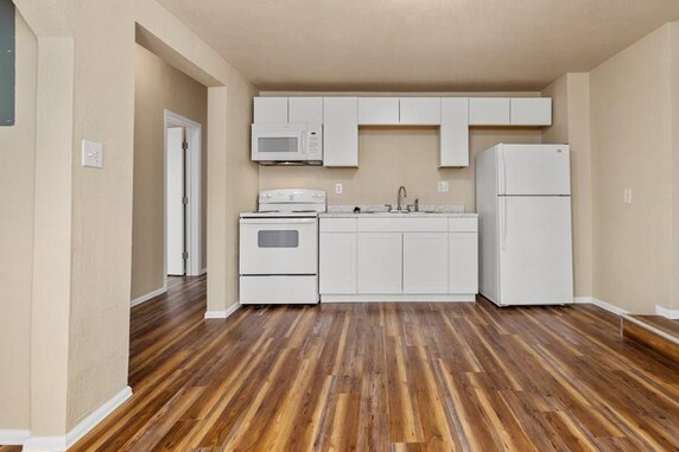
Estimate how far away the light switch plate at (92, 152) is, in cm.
176.2
